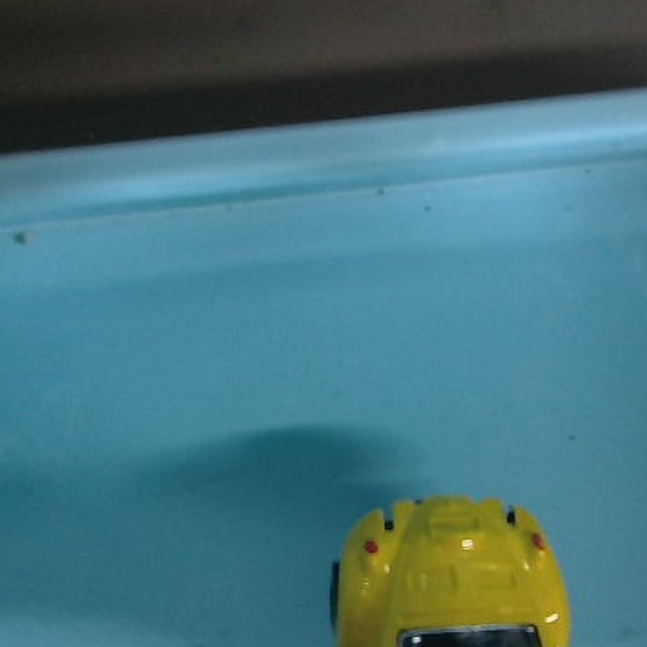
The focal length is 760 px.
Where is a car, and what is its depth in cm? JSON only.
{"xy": [449, 601], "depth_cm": 12.7}
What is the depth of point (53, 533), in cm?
19.5
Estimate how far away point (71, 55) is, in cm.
16.9
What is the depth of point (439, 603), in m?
0.127
